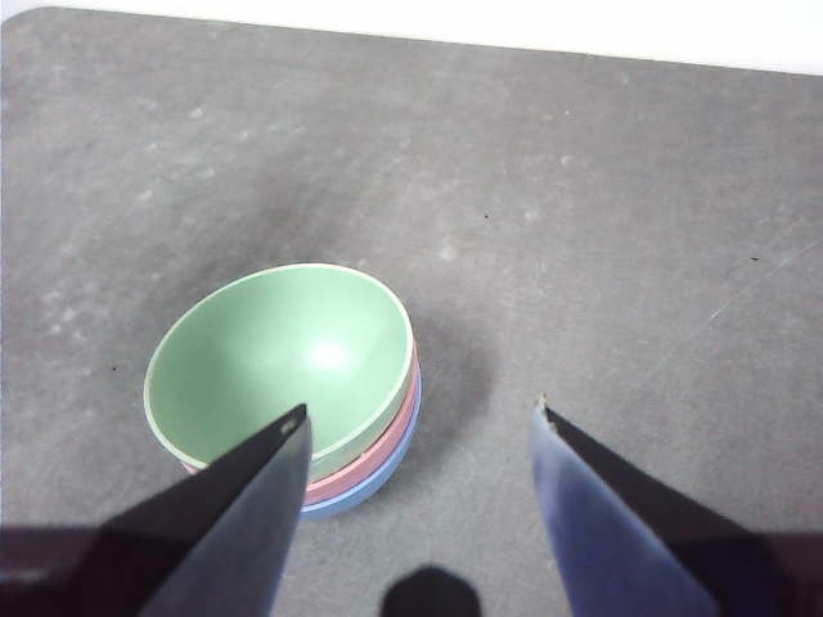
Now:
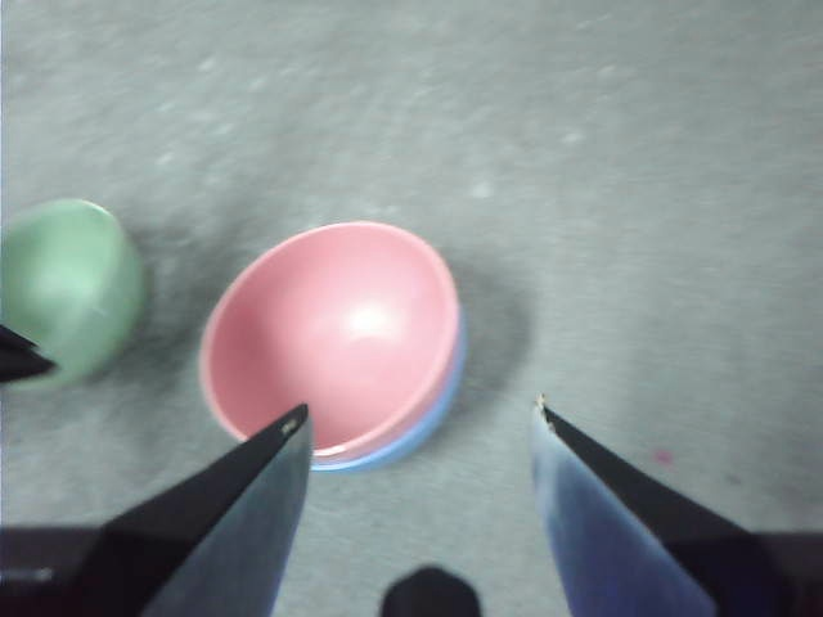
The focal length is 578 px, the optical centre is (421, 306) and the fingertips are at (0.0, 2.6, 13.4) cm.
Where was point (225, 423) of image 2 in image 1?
[176, 454]
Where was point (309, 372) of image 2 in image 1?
[262, 401]
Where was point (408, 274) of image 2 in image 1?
[370, 313]
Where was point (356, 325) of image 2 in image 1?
[315, 358]
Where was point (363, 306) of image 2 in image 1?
[323, 340]
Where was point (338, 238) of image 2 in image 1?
[305, 276]
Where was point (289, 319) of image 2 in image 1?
[248, 348]
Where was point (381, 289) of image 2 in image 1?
[342, 326]
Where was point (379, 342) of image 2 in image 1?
[337, 375]
